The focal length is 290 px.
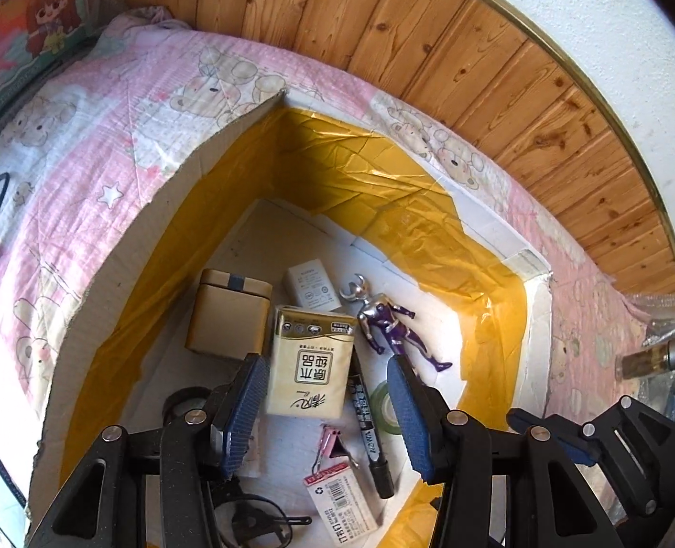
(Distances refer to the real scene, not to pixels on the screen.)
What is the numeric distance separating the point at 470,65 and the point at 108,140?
449 millimetres

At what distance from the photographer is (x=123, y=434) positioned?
62 millimetres

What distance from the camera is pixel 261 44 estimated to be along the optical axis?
12.46 inches

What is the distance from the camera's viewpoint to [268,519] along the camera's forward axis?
0.508 feet

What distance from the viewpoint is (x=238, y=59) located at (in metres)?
0.304

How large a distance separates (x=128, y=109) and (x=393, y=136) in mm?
326

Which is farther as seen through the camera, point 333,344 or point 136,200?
point 136,200

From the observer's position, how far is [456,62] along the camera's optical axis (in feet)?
0.985

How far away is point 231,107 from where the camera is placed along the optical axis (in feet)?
0.924

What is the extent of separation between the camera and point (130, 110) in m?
0.236

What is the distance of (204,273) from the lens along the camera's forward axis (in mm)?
170

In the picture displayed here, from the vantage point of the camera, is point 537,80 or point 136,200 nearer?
point 136,200

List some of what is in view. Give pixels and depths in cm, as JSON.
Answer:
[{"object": "tissue pack", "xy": [310, 364], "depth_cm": 18.2}, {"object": "tan carton", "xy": [228, 316], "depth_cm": 16.6}, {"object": "white charger", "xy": [310, 287], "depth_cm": 21.7}, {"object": "white cardboard box", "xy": [136, 234], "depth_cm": 10.0}, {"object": "black marker", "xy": [369, 426], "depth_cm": 20.1}, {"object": "pink binder clip", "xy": [330, 448], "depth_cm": 18.6}]

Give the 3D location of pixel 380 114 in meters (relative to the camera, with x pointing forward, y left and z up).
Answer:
(0.354, -0.060, 0.215)

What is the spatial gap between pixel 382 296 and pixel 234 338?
5.04 inches

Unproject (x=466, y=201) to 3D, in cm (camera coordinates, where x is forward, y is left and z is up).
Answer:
(16.9, -8.1, 4.6)

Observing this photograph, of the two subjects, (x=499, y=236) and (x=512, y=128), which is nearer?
(x=499, y=236)

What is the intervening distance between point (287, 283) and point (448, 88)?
1.177 feet
